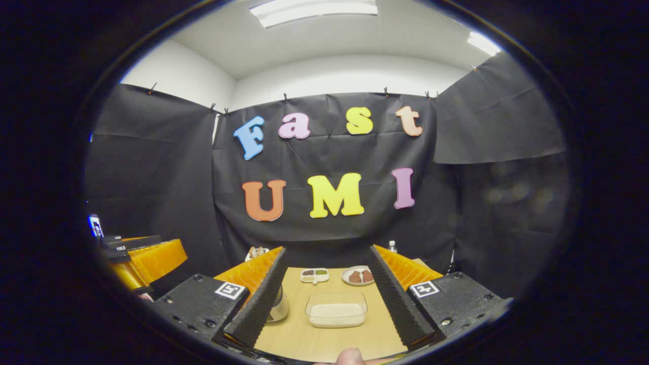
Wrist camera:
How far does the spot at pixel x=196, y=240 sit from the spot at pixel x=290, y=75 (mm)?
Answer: Roughly 2171 mm.
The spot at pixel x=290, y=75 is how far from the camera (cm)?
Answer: Roughly 156.7 cm.
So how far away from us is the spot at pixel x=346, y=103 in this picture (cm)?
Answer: Roughly 114.6 cm.
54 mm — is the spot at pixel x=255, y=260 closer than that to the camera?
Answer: No.
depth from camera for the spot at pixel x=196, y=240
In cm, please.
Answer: Roughly 81.5 cm.
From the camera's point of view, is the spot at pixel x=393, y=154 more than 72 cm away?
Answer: Yes.
